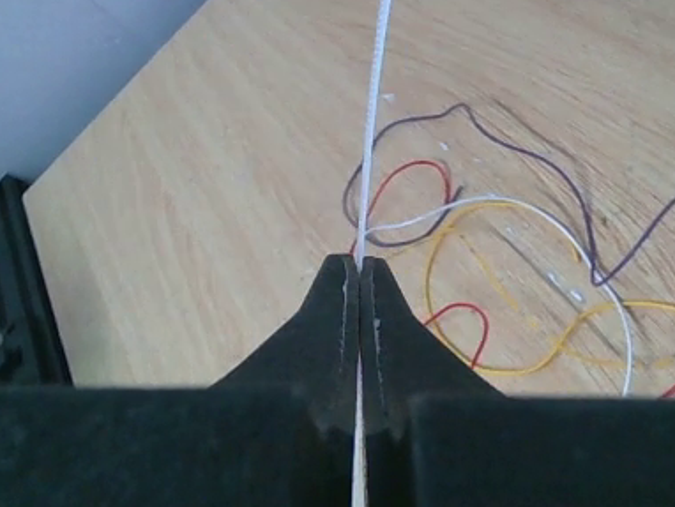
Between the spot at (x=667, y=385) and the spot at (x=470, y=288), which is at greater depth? the spot at (x=470, y=288)
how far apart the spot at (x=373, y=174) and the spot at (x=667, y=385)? It comes to 8.7 inches.
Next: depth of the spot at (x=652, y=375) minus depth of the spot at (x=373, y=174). Around -5.7 inches, I think.
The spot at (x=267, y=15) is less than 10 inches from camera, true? no
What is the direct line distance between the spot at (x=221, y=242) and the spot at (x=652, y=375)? That's roughly 12.1 inches.
